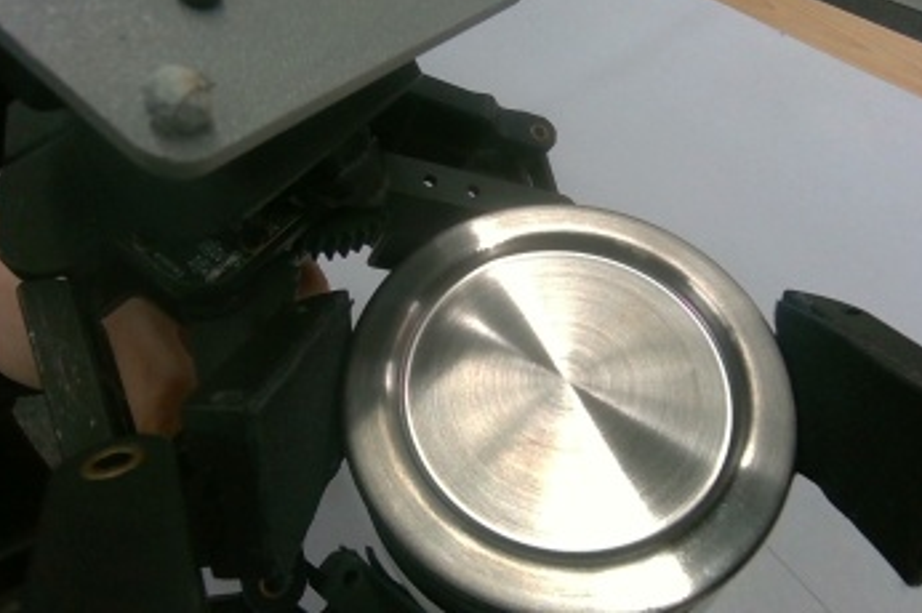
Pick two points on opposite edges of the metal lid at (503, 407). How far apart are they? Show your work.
Real span ~ 6.5 cm
Endpoints: (347, 407), (790, 407)
Apparent span = 790 - 347 = 443 px
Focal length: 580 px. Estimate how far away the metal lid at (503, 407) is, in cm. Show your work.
Depth = focal length * real span / apparent span = 580 * 6.5 / 443 = 8.5 cm
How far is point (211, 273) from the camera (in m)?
0.104
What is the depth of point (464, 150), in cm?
15.3
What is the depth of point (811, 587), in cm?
21.2
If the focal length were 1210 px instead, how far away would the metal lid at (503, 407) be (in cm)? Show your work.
Depth = focal length * real span / apparent span = 1210 * 6.5 / 443 = 17.8 cm
